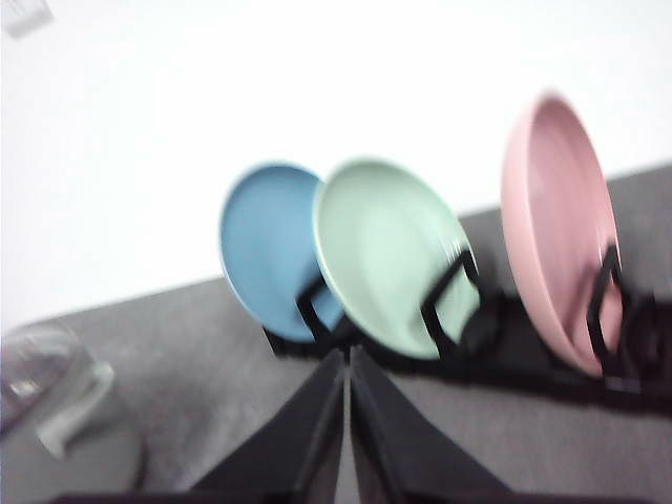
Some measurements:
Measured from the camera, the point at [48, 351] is 17.4 inches away.
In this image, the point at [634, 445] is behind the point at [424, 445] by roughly 9.0 inches.
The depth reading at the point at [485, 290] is 18.8 inches.
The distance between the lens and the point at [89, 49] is 29.0 inches.
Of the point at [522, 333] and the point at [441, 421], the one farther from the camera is the point at [522, 333].
